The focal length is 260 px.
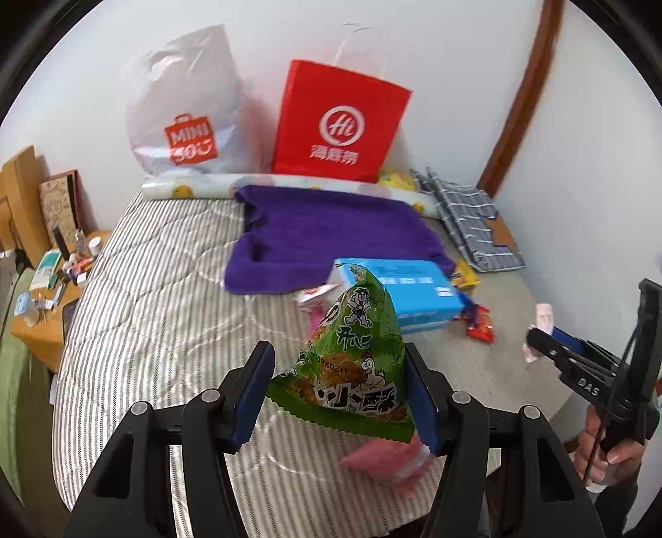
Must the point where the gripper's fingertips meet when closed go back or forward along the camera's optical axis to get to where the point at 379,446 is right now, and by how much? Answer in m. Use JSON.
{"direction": "forward", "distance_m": 0.047}

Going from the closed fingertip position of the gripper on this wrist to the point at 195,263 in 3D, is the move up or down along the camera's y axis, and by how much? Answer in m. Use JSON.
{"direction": "up", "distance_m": 0.060}

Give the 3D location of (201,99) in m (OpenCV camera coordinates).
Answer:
(-0.209, -0.285, 0.279)

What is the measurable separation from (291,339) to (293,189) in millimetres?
283

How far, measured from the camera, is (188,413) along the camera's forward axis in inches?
2.36

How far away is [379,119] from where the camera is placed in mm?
423

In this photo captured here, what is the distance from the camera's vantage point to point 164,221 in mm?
343

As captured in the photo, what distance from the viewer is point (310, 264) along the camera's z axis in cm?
30.6

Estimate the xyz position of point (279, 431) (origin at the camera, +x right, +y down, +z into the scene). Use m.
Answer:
(-0.051, 0.135, 0.198)

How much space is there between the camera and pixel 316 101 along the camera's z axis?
1.239 ft

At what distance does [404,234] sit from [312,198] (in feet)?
0.619

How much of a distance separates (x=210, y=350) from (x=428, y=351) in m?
0.259

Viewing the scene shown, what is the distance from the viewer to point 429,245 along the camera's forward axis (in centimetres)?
43.8

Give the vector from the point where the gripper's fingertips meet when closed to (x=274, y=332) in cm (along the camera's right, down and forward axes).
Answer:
(-6.8, 2.1, 14.0)

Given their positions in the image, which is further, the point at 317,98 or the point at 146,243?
the point at 317,98

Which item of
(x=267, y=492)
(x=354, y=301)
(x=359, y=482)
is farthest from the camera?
(x=359, y=482)

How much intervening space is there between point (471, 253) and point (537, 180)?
41.7cm

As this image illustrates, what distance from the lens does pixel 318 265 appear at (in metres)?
0.309

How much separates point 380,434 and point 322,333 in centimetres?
5.6

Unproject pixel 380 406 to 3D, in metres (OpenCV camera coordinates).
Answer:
(0.018, 0.050, 0.093)

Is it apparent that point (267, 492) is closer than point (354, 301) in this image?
No

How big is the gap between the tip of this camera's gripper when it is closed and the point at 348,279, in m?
0.148

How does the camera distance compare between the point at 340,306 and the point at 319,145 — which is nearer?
the point at 340,306

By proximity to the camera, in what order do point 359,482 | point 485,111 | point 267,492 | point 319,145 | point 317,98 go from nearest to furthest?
point 267,492, point 359,482, point 317,98, point 319,145, point 485,111

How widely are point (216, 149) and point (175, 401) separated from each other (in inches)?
15.35

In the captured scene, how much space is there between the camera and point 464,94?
1.649 ft

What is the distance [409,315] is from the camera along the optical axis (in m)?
0.274
